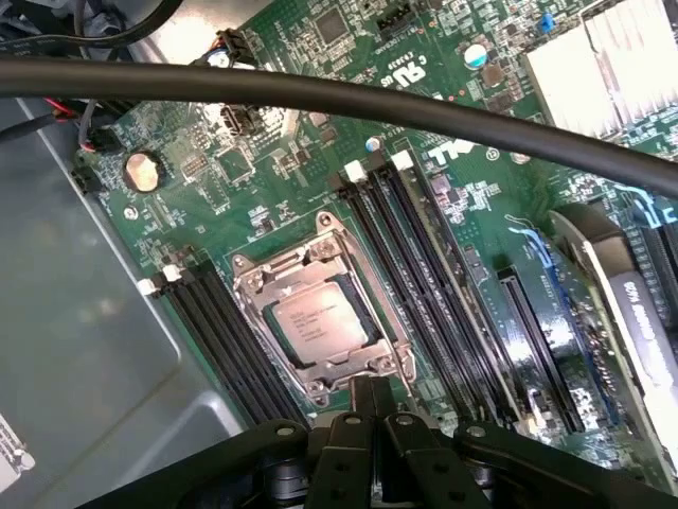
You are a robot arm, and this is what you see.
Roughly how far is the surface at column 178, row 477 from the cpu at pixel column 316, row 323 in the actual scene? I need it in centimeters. 14.1 cm
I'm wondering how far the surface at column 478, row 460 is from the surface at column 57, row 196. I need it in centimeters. 23.6 cm
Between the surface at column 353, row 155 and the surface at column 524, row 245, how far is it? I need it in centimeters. 8.9 cm
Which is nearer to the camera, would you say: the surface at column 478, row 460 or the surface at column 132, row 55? The surface at column 478, row 460
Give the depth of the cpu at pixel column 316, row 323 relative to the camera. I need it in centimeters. 22.1 cm
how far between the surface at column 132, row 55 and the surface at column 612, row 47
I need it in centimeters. 22.1 cm
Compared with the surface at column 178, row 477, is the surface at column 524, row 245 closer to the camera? No
